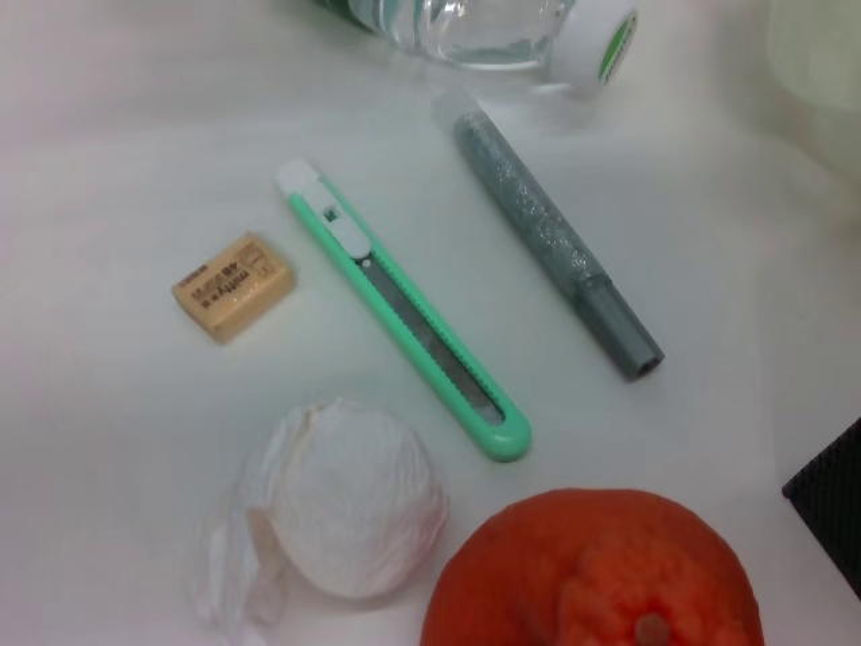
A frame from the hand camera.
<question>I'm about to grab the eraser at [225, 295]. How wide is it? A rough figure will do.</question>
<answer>3 cm</answer>
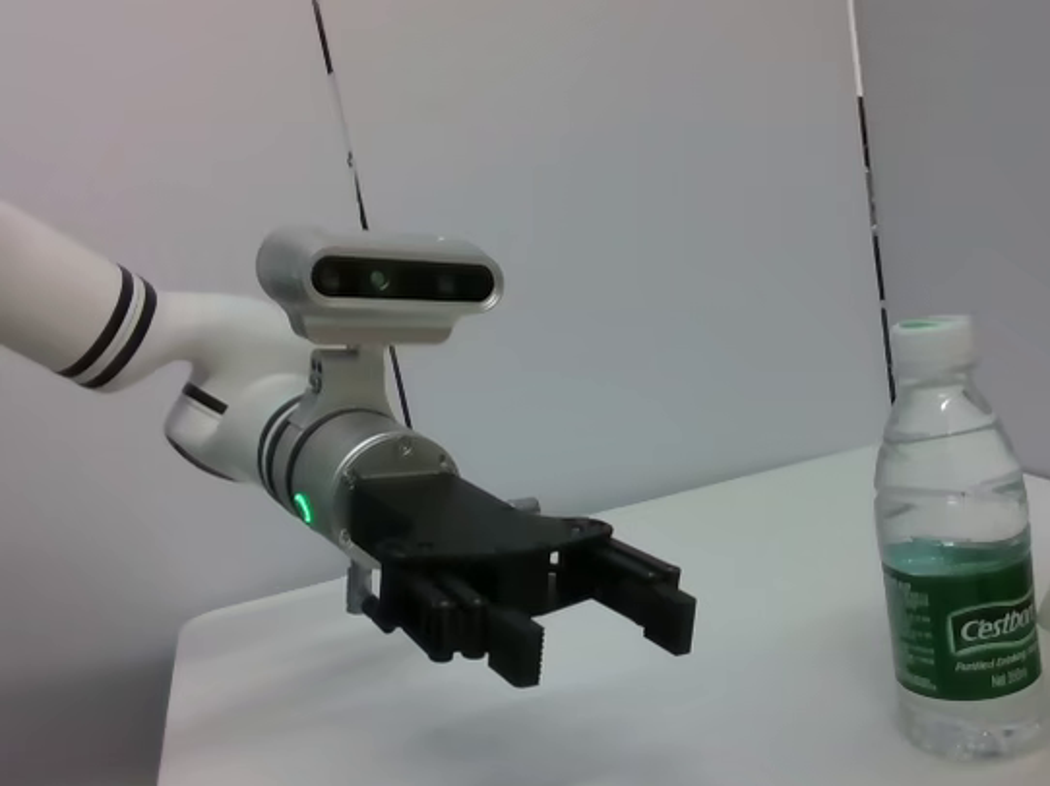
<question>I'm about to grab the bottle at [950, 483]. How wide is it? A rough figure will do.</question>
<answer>6 cm</answer>
